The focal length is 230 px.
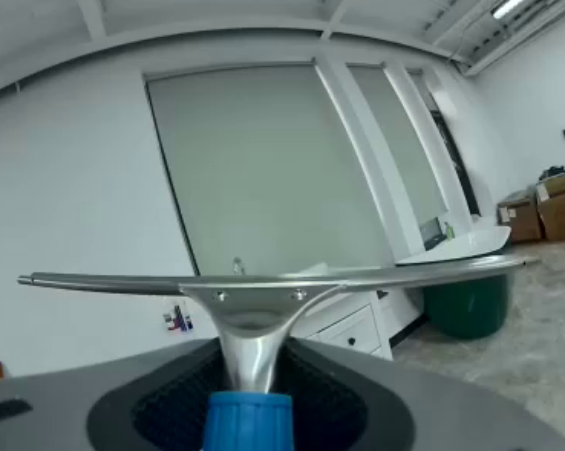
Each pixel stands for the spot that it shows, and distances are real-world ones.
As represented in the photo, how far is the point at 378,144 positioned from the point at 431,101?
189.8cm

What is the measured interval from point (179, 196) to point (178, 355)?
1516 millimetres

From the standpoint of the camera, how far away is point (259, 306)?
0.107 metres

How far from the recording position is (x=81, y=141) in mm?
1073

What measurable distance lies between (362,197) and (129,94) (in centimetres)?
196.9

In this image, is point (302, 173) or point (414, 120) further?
point (414, 120)

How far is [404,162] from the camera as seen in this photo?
225.2cm

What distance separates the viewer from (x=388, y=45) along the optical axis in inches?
93.83

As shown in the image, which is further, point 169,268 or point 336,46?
point 336,46

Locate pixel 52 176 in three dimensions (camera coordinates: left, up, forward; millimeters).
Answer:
(1369, 303, 980)

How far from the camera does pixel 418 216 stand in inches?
87.15

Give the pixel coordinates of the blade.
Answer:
(265, 280)

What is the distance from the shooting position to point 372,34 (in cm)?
202.7

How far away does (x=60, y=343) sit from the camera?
33.38 inches

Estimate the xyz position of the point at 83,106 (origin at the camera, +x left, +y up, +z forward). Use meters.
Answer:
(1.295, 0.809, 1.097)

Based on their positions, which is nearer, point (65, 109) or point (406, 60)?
point (65, 109)

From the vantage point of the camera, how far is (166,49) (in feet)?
4.497

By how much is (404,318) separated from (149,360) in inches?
80.91
